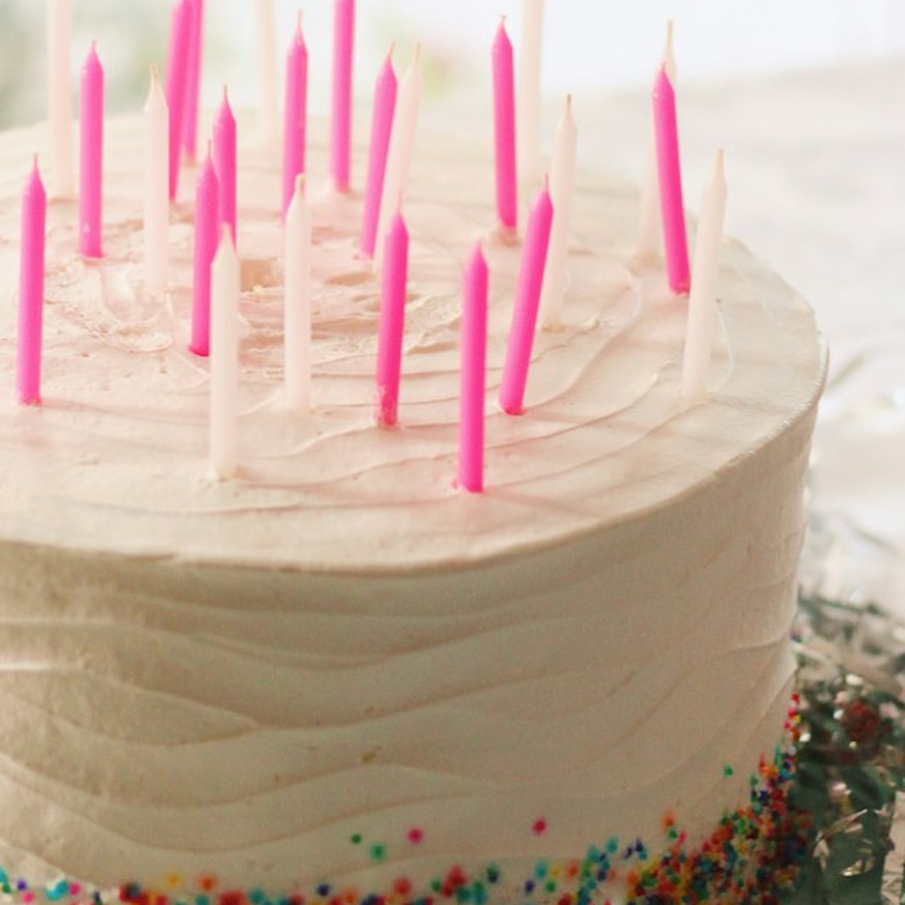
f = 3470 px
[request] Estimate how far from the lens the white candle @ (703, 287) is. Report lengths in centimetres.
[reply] The z-distance from the camera to the white candle @ (703, 287) is 75.6 cm.
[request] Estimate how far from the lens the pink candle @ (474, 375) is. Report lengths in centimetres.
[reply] The z-distance from the camera to the pink candle @ (474, 375) is 71.0 cm.
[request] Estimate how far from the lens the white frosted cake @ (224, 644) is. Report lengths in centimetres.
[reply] The z-distance from the camera to the white frosted cake @ (224, 644) is 70.0 cm.
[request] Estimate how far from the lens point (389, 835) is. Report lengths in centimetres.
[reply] The z-distance from the camera to point (389, 835) is 71.9 cm.
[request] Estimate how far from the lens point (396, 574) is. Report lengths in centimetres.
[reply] The z-distance from the camera to point (396, 574) is 69.4 cm.
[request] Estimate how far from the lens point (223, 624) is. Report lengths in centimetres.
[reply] The z-distance from the camera to point (223, 624) is 69.9 cm.
